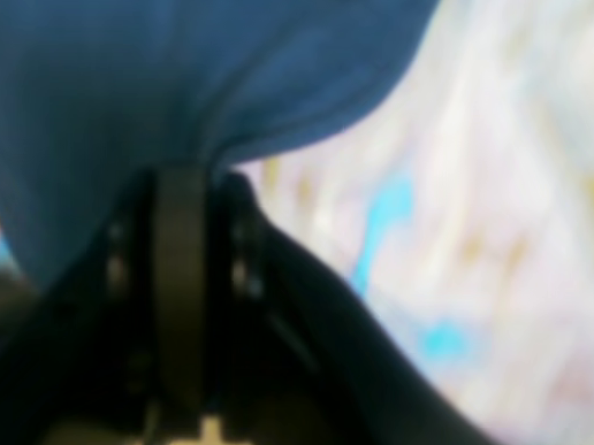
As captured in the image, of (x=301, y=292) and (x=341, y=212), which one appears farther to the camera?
(x=341, y=212)

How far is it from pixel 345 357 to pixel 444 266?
0.07 meters

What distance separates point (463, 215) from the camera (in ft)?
0.45

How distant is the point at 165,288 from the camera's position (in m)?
0.09

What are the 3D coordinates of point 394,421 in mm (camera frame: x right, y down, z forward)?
(10, 21, 66)

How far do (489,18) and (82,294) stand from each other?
9.7cm

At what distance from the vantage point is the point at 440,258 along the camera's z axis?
0.14 m

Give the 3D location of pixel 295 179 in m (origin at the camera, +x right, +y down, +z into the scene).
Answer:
(-0.001, -0.009, 0.138)

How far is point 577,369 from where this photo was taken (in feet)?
0.44

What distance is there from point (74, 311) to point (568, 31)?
106mm

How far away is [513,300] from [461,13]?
5.8 cm

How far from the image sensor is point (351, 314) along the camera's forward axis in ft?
0.27

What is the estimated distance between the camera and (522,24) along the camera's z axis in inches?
5.21

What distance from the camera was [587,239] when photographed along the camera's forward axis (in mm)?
132

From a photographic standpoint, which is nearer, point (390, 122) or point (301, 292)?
point (301, 292)

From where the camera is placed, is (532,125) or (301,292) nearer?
(301,292)

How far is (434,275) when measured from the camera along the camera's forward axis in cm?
13.7

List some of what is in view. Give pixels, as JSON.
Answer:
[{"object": "t-shirt", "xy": [152, 33]}]
